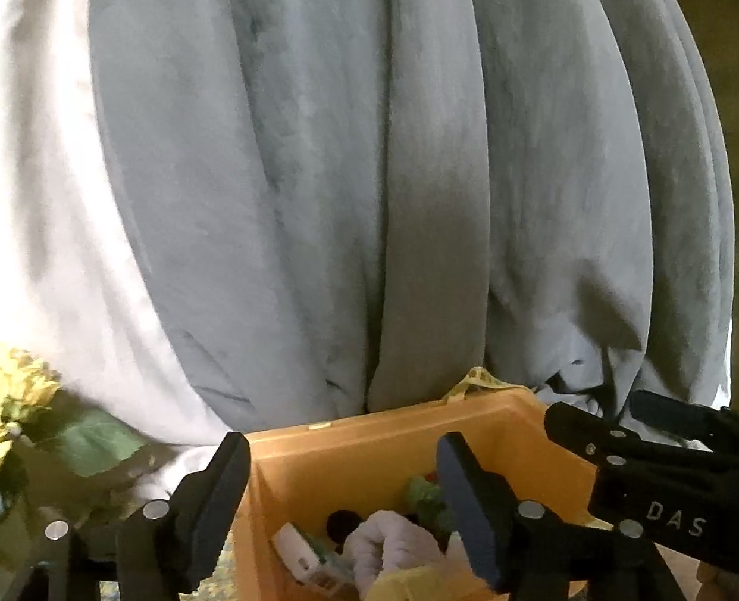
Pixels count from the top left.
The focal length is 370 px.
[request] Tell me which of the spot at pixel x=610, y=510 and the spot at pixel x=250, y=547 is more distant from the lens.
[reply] the spot at pixel x=250, y=547
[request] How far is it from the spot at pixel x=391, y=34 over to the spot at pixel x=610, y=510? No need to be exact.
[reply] 35 cm
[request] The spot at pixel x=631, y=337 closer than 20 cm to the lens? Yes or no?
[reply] no
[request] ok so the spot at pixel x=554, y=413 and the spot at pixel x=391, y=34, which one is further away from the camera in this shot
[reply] the spot at pixel x=391, y=34
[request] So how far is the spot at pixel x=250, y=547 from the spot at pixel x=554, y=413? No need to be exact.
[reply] 18 cm
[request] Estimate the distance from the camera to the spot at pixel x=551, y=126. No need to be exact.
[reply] 30 cm
